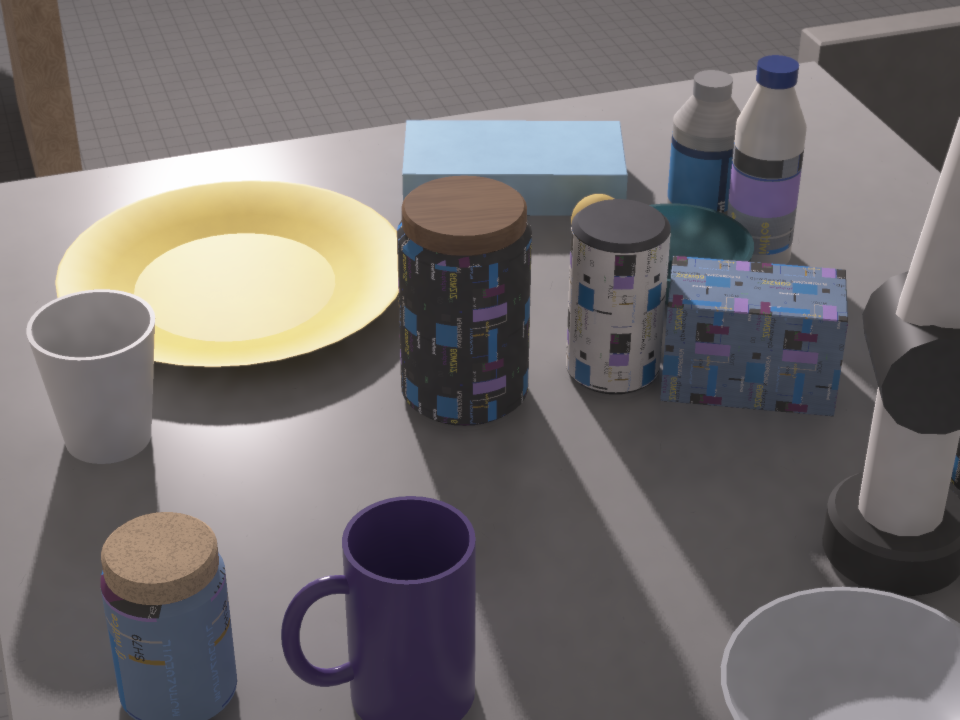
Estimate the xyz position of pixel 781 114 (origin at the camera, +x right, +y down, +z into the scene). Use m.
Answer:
(0.219, -0.179, 1.252)

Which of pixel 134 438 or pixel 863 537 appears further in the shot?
pixel 134 438

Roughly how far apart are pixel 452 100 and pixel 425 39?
26.3 cm

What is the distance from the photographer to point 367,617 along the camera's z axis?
89.2 cm

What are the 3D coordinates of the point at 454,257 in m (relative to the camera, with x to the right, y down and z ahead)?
(-0.016, -0.064, 1.082)

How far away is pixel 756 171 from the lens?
1.27m

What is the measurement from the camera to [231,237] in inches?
53.24

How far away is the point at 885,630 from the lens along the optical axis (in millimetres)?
979

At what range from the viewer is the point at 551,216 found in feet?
4.55

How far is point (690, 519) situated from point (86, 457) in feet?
1.29

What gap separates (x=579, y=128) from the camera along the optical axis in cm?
143.1

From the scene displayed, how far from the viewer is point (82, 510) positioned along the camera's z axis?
1088 millimetres

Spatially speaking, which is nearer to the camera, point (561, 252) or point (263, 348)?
point (263, 348)

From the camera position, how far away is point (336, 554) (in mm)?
1054

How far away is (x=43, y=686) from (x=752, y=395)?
1.647 ft

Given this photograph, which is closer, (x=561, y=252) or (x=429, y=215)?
(x=429, y=215)

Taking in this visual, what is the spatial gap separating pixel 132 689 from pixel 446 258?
1.095ft
